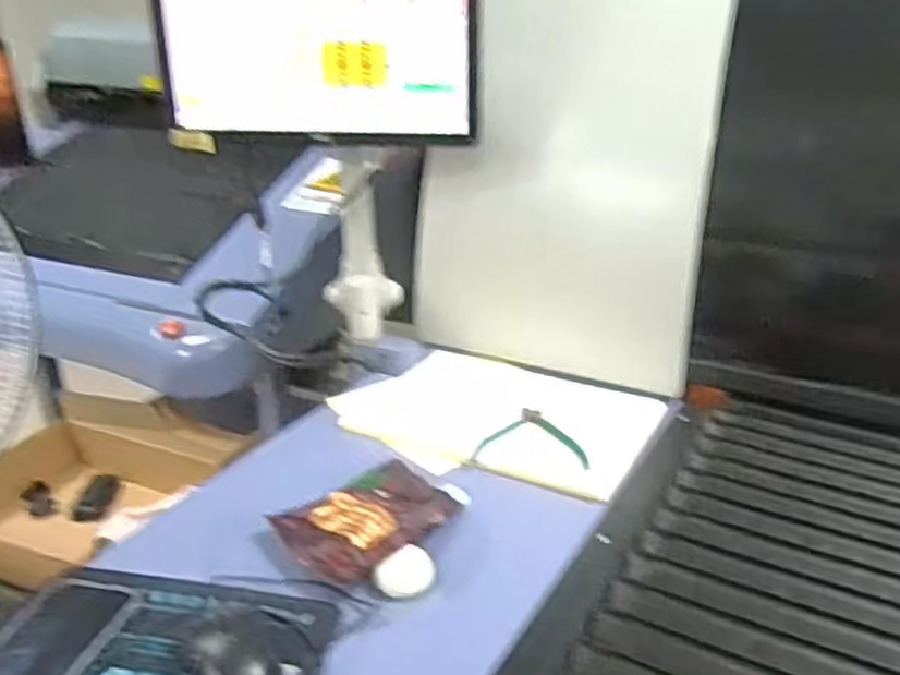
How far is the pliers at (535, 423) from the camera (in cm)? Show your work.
Edge pixels: (470, 456), (590, 464)
Actual span parallel to the image plane: about 13.4 cm
Span in the image = sqrt((590 - 470)^2 + (464 - 456)^2) = 120 px
Focal length: about 820 px
Distance from the camera = focal length * actual span / span in the image = 820 * 13.4 / 120 = 91.6 cm
